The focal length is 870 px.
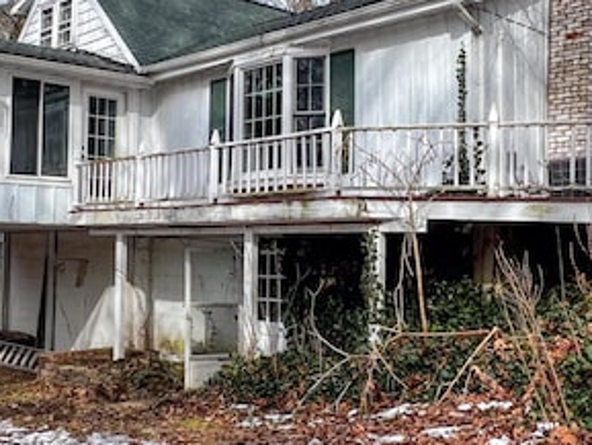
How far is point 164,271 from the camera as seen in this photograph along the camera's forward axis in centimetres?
1463

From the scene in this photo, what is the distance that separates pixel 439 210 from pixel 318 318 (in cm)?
265

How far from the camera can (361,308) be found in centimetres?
1094

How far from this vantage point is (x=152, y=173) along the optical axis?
1300cm

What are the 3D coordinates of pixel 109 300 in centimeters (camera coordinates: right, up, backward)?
(-334, -139, -1554)

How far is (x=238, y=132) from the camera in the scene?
12518 mm

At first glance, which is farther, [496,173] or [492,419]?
[496,173]

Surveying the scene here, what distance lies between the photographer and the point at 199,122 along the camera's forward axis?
550 inches

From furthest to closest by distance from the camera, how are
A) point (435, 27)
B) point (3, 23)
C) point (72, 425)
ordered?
point (3, 23) → point (435, 27) → point (72, 425)

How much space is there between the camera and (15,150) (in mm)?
12788

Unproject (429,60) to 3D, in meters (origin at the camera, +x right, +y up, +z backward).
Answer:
(1.67, 2.06, -11.08)

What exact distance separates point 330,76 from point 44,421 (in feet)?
19.2

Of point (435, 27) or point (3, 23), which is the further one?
point (3, 23)

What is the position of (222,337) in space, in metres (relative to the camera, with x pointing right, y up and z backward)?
(-1.13, -1.71, -13.28)

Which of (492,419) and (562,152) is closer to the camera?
(492,419)

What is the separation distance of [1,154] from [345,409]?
21.4ft

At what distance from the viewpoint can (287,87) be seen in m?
12.0

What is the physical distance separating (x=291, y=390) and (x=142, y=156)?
426cm

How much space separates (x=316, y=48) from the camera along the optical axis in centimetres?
1195

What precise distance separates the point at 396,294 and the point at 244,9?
415 inches

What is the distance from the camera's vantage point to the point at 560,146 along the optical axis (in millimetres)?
11162

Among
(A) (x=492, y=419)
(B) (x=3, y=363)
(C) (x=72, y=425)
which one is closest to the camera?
(A) (x=492, y=419)

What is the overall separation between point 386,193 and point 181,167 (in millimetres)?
3964
